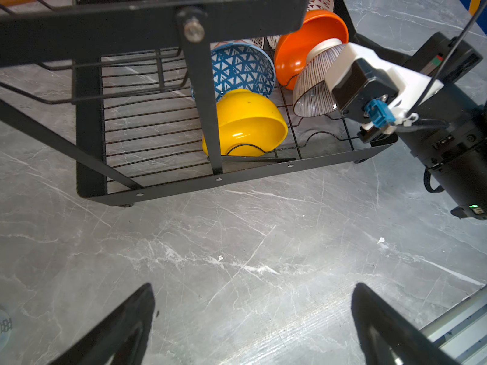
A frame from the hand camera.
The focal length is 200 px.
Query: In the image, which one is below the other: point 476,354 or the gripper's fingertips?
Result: Point 476,354.
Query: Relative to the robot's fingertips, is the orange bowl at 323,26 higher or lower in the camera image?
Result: Higher.
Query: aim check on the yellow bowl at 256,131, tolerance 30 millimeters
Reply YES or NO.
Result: YES.
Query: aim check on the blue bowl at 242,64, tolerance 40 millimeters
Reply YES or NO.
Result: NO.
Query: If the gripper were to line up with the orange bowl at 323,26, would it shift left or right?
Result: Right.
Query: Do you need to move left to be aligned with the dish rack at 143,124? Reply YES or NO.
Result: YES.
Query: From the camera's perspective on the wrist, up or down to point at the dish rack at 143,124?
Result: Up.
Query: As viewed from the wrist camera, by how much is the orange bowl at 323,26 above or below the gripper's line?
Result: 139 millimeters up.
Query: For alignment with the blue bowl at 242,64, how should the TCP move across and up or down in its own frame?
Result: 17 millimeters left / 93 millimeters up.
